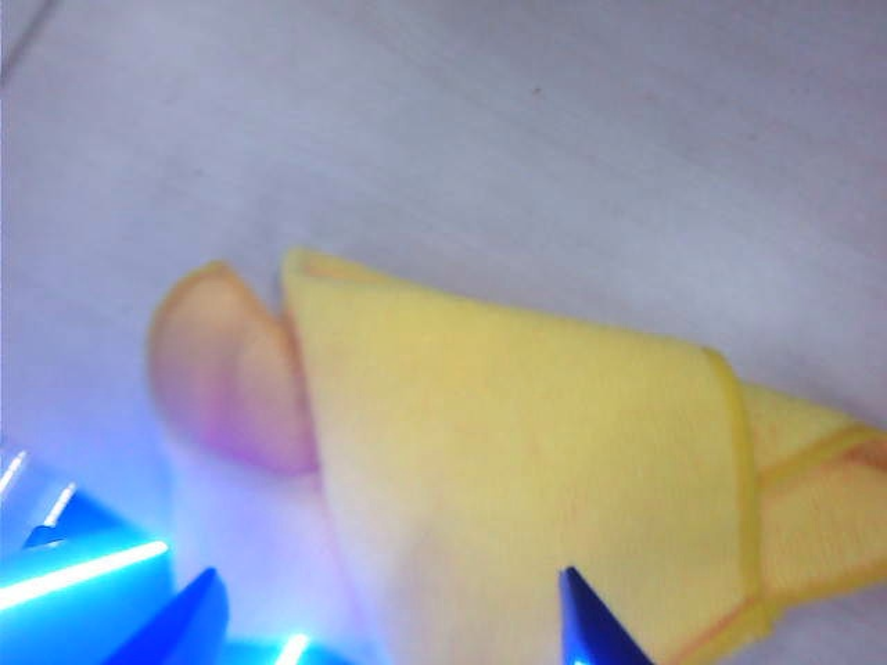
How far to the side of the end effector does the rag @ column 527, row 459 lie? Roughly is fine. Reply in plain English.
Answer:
The horizontal offset in the image from the tool tip to the rag @ column 527, row 459 is 0.03 meters right.
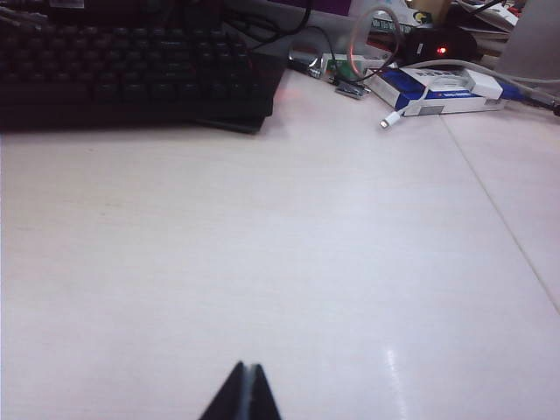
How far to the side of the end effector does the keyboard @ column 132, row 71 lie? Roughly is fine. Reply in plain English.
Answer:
The horizontal offset in the image from the tool tip to the keyboard @ column 132, row 71 is 0.14 meters left.
